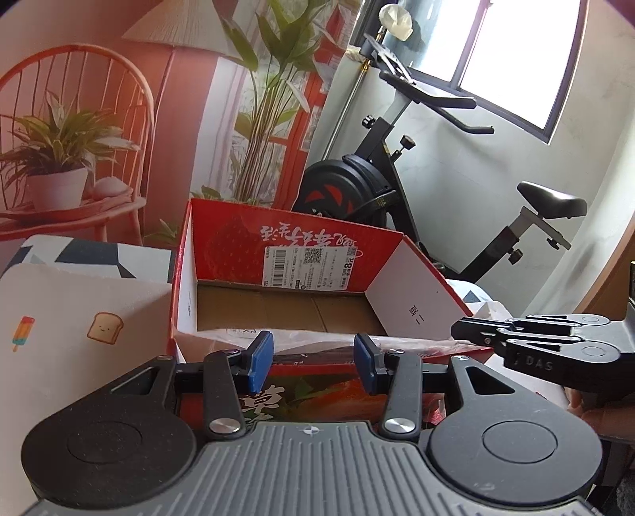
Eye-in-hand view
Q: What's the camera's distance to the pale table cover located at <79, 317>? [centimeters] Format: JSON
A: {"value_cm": 27.2}
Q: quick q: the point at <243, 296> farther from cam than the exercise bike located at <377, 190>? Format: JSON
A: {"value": false}
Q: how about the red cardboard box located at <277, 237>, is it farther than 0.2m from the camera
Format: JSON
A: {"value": true}
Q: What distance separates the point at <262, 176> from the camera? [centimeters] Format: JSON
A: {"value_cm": 81.5}
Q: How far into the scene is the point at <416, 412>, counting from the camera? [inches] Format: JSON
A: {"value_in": 2.5}
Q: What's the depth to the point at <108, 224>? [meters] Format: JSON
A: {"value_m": 0.559}
